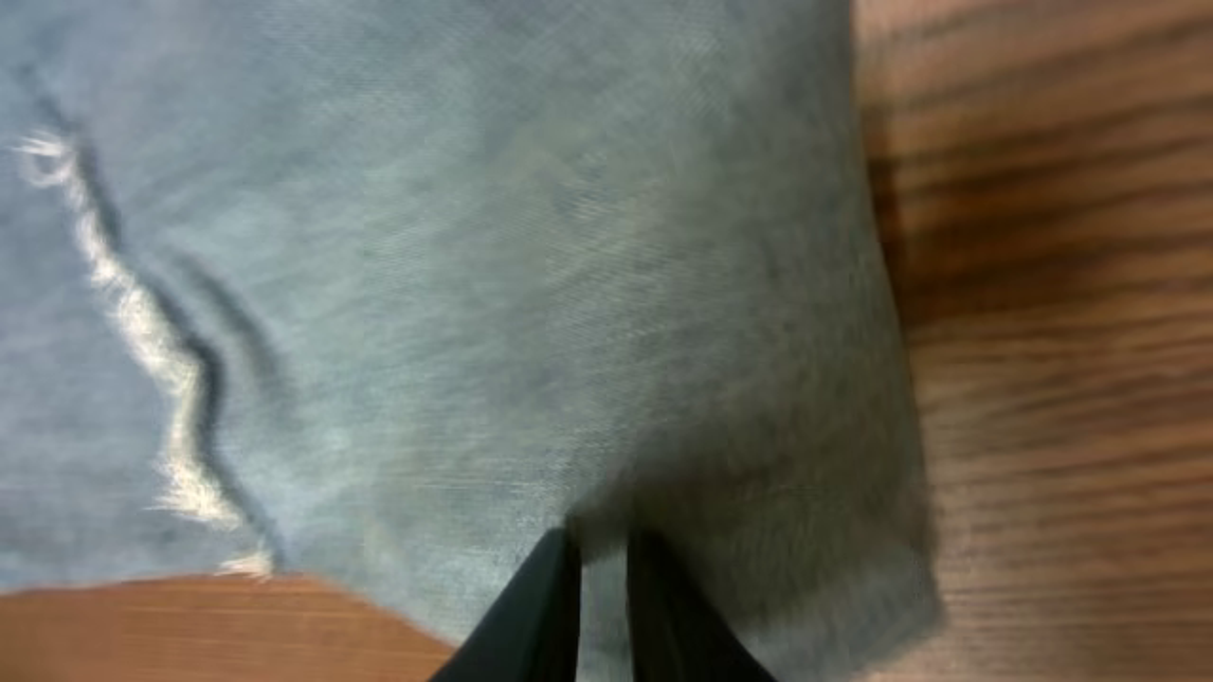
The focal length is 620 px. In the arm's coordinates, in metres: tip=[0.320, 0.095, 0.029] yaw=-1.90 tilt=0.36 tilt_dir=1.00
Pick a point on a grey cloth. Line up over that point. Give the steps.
Grey cloth: pixel (489, 216)
Where the gripper would land: (656, 462)
Error right in the image ≈ -0.036 m
Error up in the image ≈ 0.046 m
Image right, in the arm's axes = (cos(yaw), sin(yaw)) = (cos(-1.90), sin(-1.90)) = (-0.323, -0.946)
Image up, in the arm's axes = (-sin(yaw), cos(yaw)) = (0.946, -0.323)
Move = error right × image right + error up × image up = -0.036 × (-0.323, -0.946) + 0.046 × (0.946, -0.323) = (0.055, 0.019) m
Goal = tip + move = (0.320, 0.095) + (0.055, 0.019) = (0.375, 0.114) m
Length of the move = √(0.055² + 0.019²) = 0.058 m
Already lined up (within 0.02 m)? 0.058 ≥ 0.02, so no
